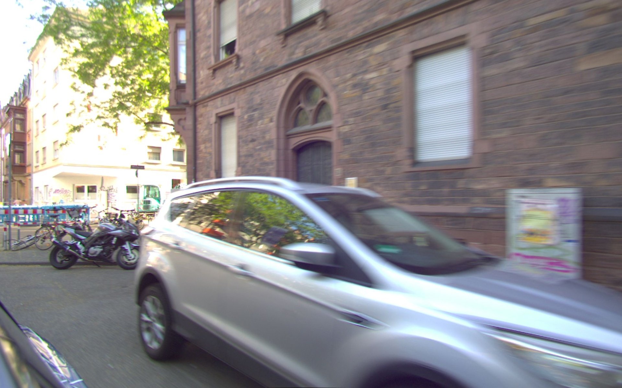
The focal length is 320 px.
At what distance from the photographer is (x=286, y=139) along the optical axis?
847 centimetres

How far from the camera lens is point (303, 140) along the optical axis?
820 centimetres

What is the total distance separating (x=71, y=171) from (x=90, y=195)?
2.73 meters

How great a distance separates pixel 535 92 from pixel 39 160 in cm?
3684

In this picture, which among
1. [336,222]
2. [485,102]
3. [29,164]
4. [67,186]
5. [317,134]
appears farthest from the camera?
[29,164]

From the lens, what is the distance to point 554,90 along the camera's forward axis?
15.2ft

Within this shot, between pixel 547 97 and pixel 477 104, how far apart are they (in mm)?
911

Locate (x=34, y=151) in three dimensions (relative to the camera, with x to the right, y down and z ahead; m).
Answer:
(-25.30, -3.72, 30.05)

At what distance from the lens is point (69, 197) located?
2507 centimetres

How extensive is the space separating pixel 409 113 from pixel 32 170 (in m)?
36.9

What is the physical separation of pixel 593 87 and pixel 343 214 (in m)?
3.89

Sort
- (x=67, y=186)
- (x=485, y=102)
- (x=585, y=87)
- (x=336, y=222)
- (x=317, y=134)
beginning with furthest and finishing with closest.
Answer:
(x=67, y=186) → (x=317, y=134) → (x=485, y=102) → (x=585, y=87) → (x=336, y=222)

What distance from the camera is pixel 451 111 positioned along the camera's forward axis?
5.70 meters

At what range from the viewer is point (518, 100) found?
4.88 m

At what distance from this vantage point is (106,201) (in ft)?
81.7

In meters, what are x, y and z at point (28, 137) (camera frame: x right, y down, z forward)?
(-27.36, -5.32, 31.90)

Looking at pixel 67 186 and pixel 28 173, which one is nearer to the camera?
pixel 67 186

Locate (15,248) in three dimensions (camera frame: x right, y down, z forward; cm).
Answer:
(-896, 165, 995)

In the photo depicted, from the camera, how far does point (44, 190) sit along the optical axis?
27139 millimetres

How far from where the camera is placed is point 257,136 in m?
8.90

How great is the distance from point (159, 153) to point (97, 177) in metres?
4.90

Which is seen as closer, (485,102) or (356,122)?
(485,102)

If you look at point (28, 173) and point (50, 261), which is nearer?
point (50, 261)
